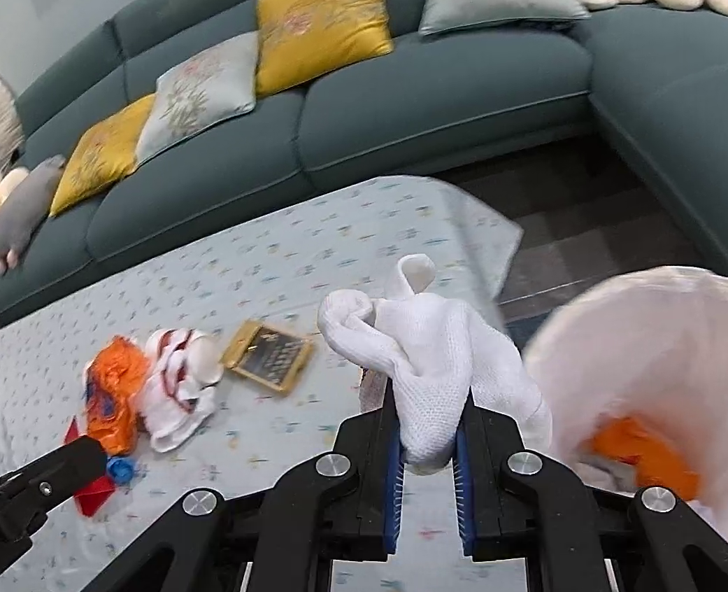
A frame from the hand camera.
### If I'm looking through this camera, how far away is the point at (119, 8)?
Depth: 1240 millimeters.

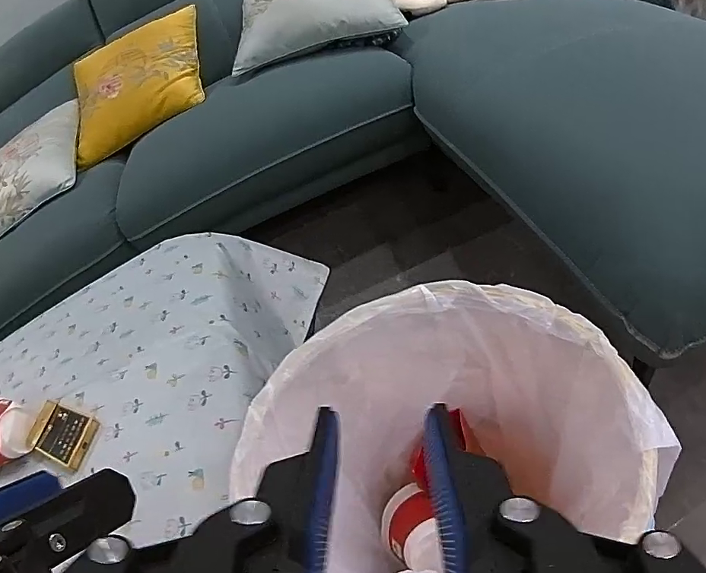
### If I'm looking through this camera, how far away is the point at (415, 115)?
Depth: 934 millimeters.

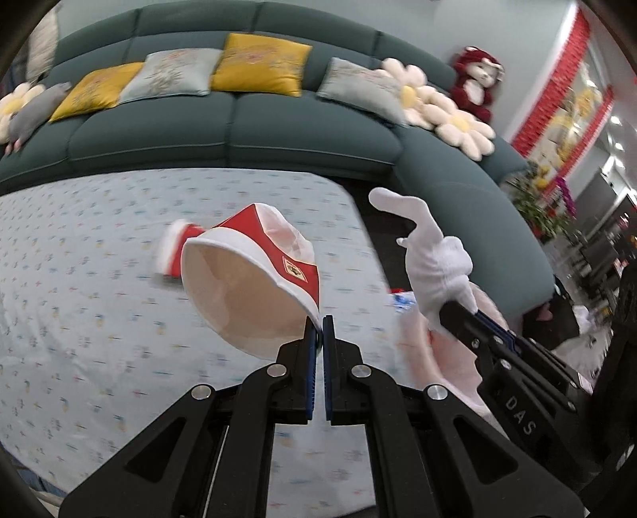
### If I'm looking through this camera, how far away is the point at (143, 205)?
Depth: 334 millimeters.

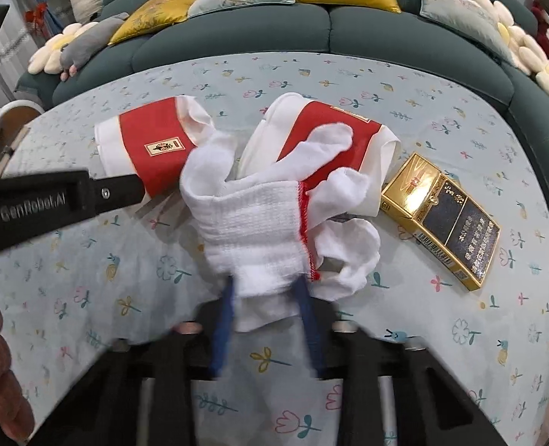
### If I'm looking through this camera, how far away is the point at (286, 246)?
Depth: 114 millimeters.

